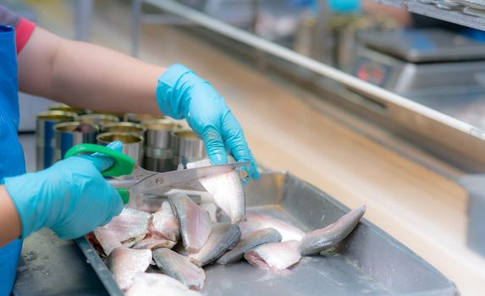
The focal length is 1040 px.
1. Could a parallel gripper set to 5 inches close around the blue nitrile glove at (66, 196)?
Yes.
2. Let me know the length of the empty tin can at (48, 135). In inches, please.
3.2
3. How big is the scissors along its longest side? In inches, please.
7.9
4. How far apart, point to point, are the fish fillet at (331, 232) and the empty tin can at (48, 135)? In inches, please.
17.2
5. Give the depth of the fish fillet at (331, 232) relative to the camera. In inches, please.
45.5
